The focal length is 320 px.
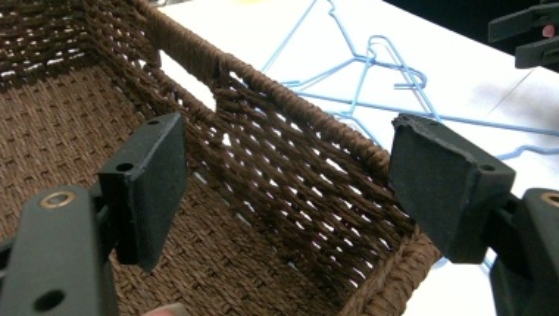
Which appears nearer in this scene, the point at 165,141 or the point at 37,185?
the point at 165,141

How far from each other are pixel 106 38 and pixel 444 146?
319mm

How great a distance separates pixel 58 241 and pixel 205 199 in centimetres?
19.0

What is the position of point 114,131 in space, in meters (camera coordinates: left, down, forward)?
(0.149, -0.024, 0.282)

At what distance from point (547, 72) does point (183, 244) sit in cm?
58.9

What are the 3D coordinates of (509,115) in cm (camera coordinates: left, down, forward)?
(-28.7, -5.3, 40.7)

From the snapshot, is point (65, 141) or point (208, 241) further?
point (65, 141)

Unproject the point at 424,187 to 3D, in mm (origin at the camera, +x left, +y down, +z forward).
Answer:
(-42, 9, 95)

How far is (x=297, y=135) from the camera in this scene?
0.563 ft

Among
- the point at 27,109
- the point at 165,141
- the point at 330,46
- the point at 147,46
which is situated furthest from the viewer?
the point at 330,46

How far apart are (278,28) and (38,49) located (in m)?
0.308

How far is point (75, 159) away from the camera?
0.255 metres

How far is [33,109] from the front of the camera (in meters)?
0.285

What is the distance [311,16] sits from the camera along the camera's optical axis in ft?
1.752

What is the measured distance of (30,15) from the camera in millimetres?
294

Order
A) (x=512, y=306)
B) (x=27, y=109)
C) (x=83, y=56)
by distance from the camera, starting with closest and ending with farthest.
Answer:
(x=512, y=306), (x=27, y=109), (x=83, y=56)

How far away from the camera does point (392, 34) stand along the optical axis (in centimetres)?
53.0

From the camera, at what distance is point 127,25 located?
0.855 feet

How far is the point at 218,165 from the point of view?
0.233 metres

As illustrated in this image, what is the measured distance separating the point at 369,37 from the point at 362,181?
426 mm

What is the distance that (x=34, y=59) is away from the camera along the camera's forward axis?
0.316m

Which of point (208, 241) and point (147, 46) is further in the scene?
point (147, 46)

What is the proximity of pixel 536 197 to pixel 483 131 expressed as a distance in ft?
1.153
